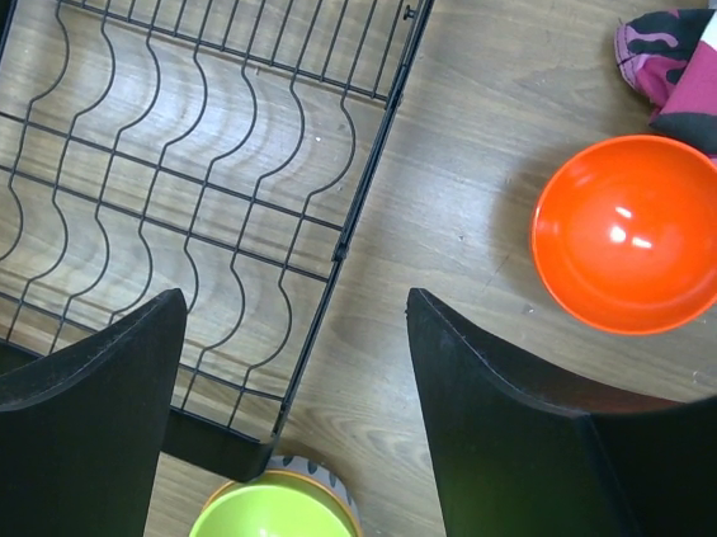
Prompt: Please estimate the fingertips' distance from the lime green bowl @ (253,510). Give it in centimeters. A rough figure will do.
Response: 23

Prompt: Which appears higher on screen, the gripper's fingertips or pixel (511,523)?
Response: the gripper's fingertips

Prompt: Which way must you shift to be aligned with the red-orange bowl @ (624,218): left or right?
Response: right

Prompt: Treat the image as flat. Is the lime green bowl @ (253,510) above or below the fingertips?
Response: below

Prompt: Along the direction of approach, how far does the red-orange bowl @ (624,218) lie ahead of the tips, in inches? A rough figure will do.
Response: 5

